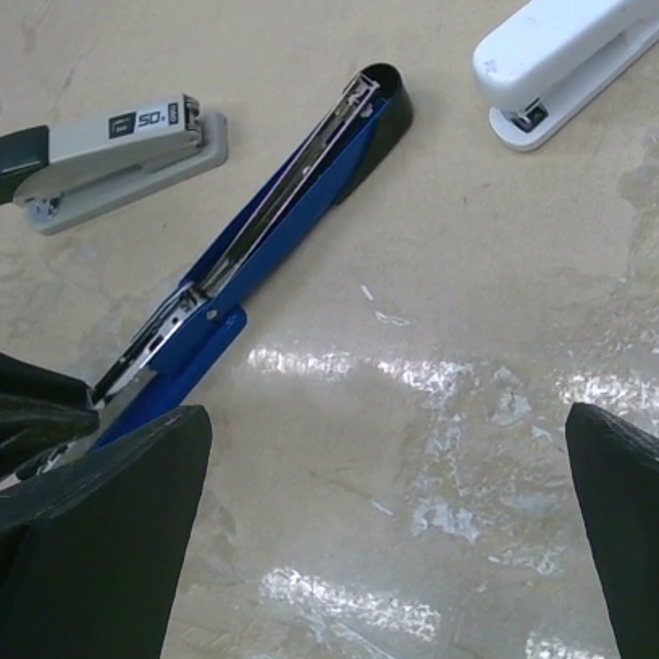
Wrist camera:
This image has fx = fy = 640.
The gap between the jaw tips and the white stapler near 559,50 is about 0.170 m.
The forward distance from the fingertips along the gripper's pointing direction to the blue stapler near 196,323 is 0.124 m.
The side offset from the fingertips to the blue stapler near 196,323 works out to 0.094 m to the left.
